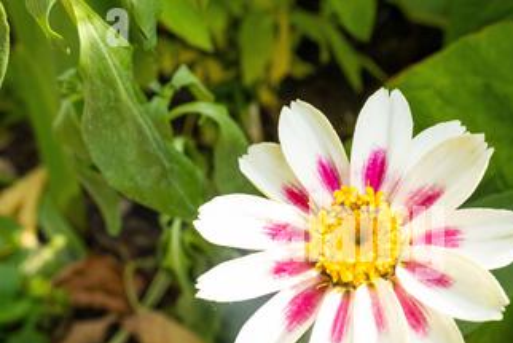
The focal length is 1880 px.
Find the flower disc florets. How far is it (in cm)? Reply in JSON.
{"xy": [356, 238], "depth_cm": 33.9}
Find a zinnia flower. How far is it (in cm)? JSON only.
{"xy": [360, 252], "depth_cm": 33.6}
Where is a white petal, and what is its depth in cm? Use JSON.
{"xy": [475, 235], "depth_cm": 32.8}
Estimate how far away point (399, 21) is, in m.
0.49
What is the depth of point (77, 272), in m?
0.48
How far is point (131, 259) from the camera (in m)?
0.49
